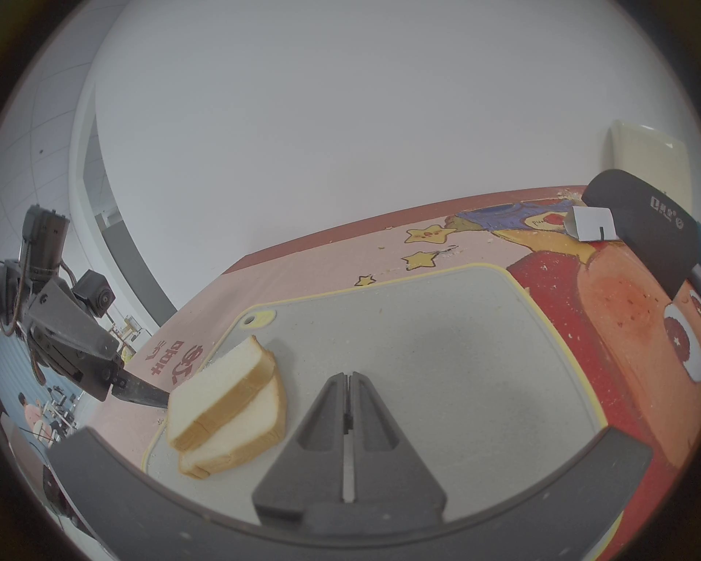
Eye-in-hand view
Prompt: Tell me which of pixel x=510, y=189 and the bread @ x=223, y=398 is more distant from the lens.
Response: Looks like pixel x=510, y=189.

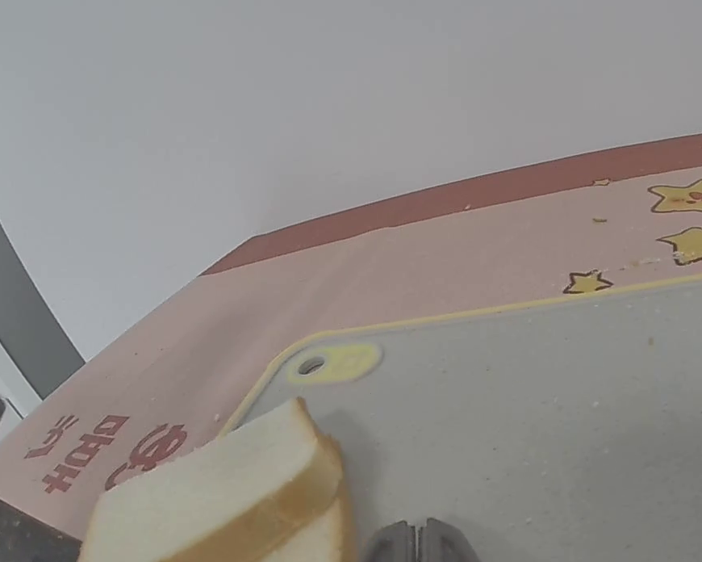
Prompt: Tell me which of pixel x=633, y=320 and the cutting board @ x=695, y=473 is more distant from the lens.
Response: Looks like pixel x=633, y=320.

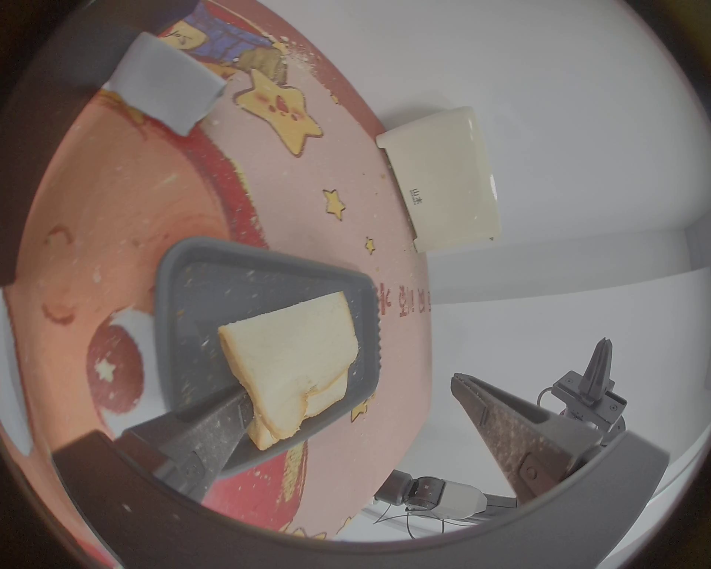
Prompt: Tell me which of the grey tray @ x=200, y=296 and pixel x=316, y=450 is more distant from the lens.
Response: Looks like pixel x=316, y=450.

